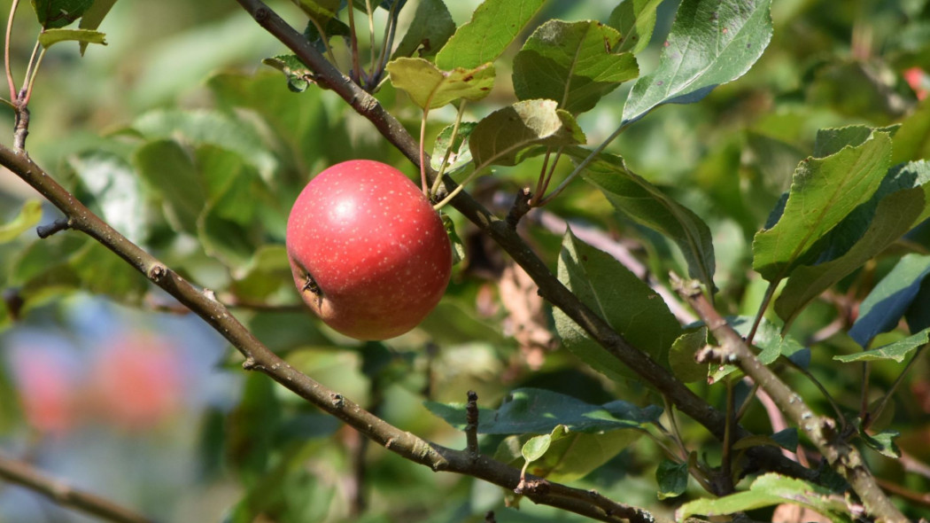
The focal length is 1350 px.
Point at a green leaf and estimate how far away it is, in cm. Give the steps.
Location: (547, 414)
Opposite edges: (425, 405), (659, 414)
Span in the image = √((659 − 425)² + (414 − 405)²) = 234 px
Real span ≈ 9.7 cm
Depth = focal length × real span ÷ span in the image = 1350 × 9.7 ÷ 234 = 56.0 cm
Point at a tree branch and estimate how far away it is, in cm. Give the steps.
Location: (794, 409)
Opposite edges: (676, 282), (901, 522)
Span in the image = √((901 − 676)² + (522 − 282)²) = 329 px
Real span ≈ 11.5 cm
Depth = focal length × real span ÷ span in the image = 1350 × 11.5 ÷ 329 = 47.2 cm
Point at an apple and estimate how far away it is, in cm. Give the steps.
Location: (368, 249)
Opposite edges: (333, 166), (402, 333)
Span in the image = √((402 − 333)² + (333 − 166)²) = 181 px
Real span ≈ 7.0 cm
Depth = focal length × real span ÷ span in the image = 1350 × 7.0 ÷ 181 = 52.2 cm
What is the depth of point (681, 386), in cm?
54.1
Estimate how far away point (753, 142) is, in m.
0.735
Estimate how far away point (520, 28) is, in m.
0.527
